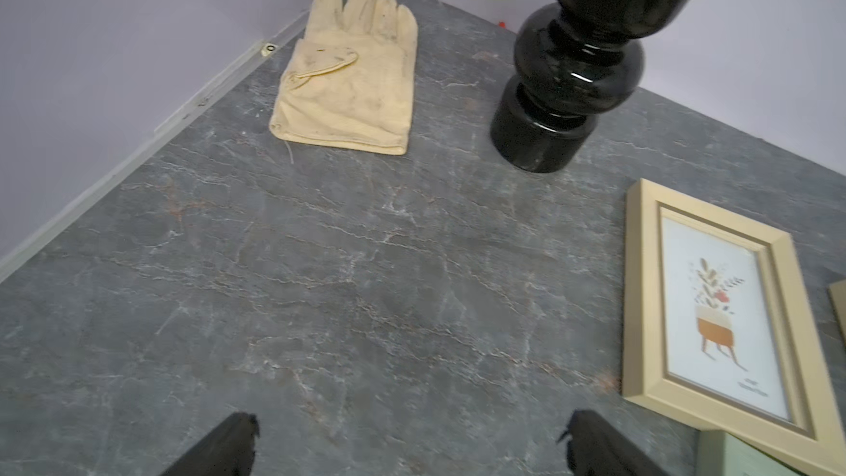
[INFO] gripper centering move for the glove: 5 centimeters to the left / 8 centimeters up.
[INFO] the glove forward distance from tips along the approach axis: 32 centimeters.
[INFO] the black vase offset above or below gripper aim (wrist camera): 9 centimeters up.
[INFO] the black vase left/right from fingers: 13 centimeters to the right.
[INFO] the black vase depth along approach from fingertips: 21 centimeters.
